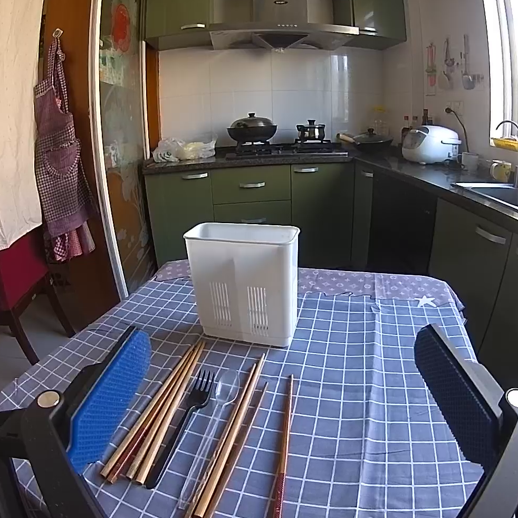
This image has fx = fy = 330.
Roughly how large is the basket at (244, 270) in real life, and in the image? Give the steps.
True span ≈ 16.5 cm
Edge pixels: (239, 340), (241, 224)
Span in the image = √((241 - 239)² + (340 - 224)²) = 116 px
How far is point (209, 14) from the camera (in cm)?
163.3
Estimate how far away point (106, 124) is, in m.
1.28
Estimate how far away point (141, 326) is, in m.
0.48
